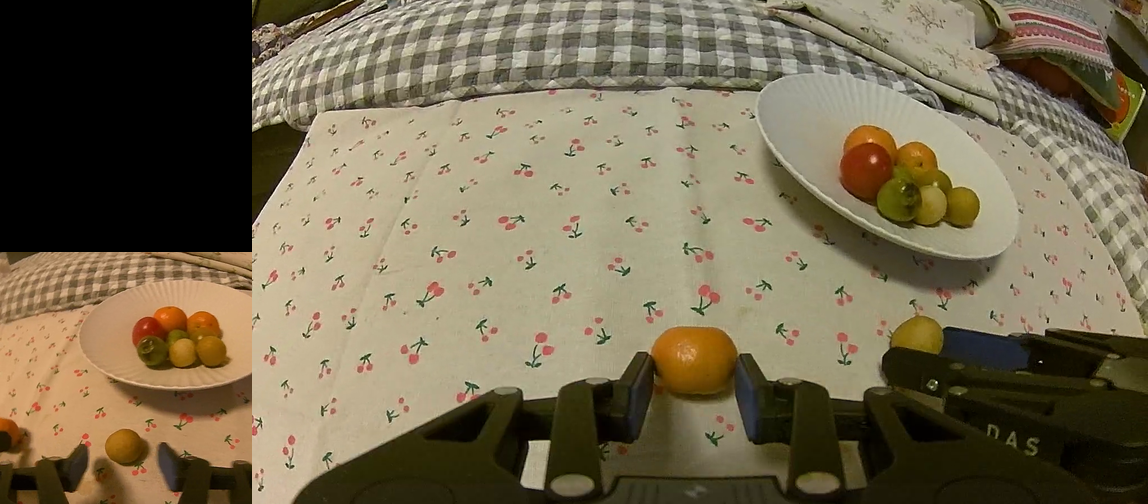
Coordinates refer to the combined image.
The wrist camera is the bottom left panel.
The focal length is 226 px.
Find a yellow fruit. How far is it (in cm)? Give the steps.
Position in the image: (124, 445)
Edges: (107, 455), (140, 438)
Size in the image = √((140 - 107)² + (455 - 438)²) = 37 px
True size ≈ 2.8 cm
Depth = focal length × true size / size in the image = 226 × 2.8 / 37 = 17.1 cm
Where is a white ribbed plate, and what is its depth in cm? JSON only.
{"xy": [111, 343], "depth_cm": 24.4}
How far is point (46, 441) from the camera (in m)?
0.200
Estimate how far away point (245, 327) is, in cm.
21.8
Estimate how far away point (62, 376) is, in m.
0.258
